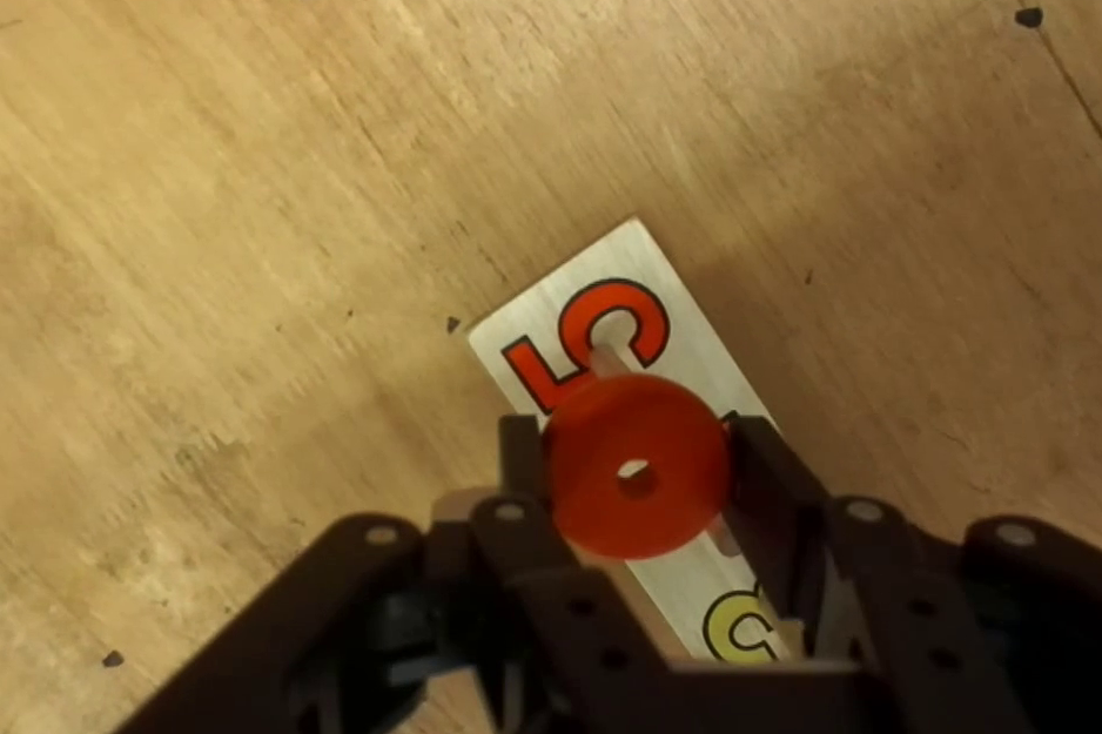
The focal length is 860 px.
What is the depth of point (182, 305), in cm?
23.4
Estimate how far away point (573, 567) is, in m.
0.106
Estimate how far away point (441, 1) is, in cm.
21.8
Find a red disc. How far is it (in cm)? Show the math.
Location: (618, 419)
Opposite edges: (546, 422), (719, 512)
Apparent size = sqrt((719 - 546)^2 + (512 - 422)^2) = 195 px
True size ≈ 3.7 cm
Depth = focal length * true size / apparent size = 860 * 3.7 / 195 = 16.3 cm
